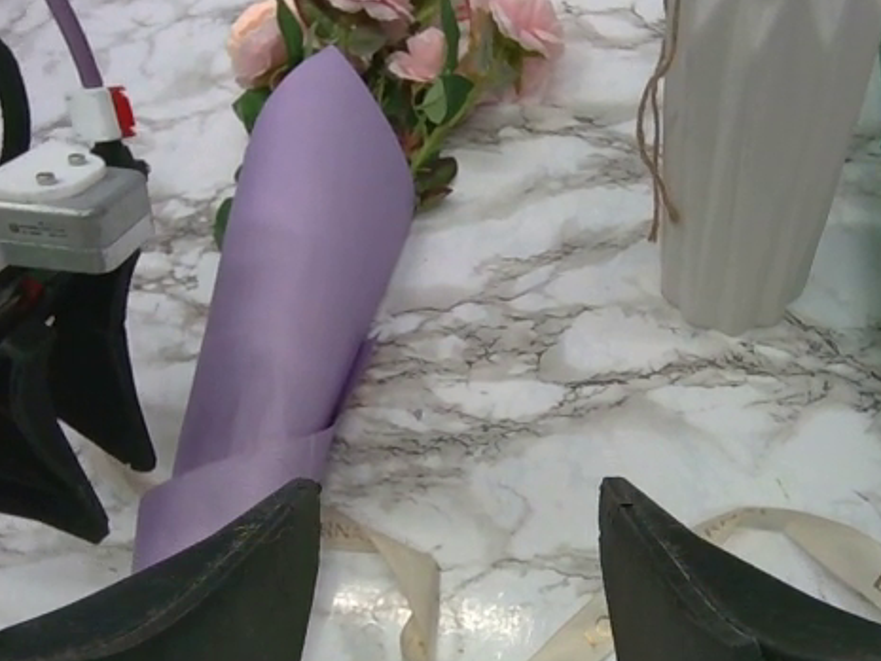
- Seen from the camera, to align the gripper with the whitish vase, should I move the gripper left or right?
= right
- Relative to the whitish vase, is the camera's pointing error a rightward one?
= no
